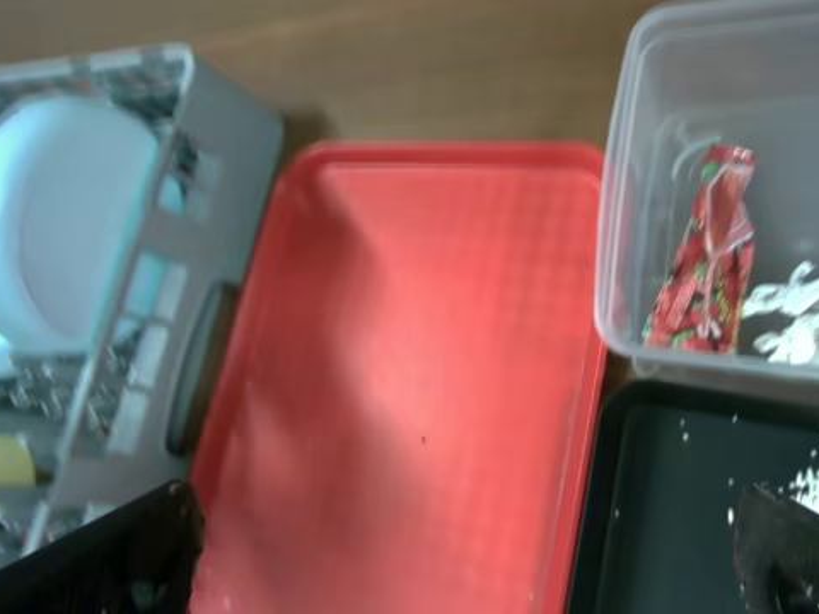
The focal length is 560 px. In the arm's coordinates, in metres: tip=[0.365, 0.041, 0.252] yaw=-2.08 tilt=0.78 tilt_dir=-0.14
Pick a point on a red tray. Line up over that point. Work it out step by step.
Red tray: pixel (391, 469)
Spot straight below the gripper: (615, 483)
Error right in the picture ≈ -0.152 m
Error up in the picture ≈ 0.007 m
Picture right, in the arm's axes = (cos(yaw), sin(yaw)) = (cos(-2.08), sin(-2.08)) = (-0.487, -0.873)
Picture up, in the arm's axes = (-sin(yaw), cos(yaw)) = (0.873, -0.487)
Move = error right * picture right + error up * picture up = -0.152 * (-0.487, -0.873) + 0.007 * (0.873, -0.487) = (0.080, 0.129) m
Goal = tip + move = (0.365, 0.041) + (0.080, 0.129) = (0.445, 0.170) m
Length of the move = sqrt(0.080^2 + 0.129^2) = 0.152 m
Lined up before the move (within 0.02 m)? 0.152 >= 0.02, so no
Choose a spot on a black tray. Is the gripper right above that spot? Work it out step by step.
Black tray: pixel (652, 556)
Spot straight below the gripper: (615, 483)
Error right in the picture ≈ 0.018 m
Error up in the picture ≈ -0.040 m
Picture right, in the arm's axes = (cos(yaw), sin(yaw)) = (cos(-2.08), sin(-2.08)) = (-0.487, -0.873)
Picture up, in the arm's axes = (-sin(yaw), cos(yaw)) = (0.873, -0.487)
Move = error right * picture right + error up * picture up = 0.018 * (-0.487, -0.873) + (-0.040) * (0.873, -0.487) = (-0.044, 0.004) m
Goal = tip + move = (0.365, 0.041) + (-0.044, 0.004) = (0.321, 0.045) m
Length of the move = sqrt((-0.044)^2 + 0.004^2) = 0.044 m
Lined up (within 0.02 m)? 0.044 >= 0.02, so no
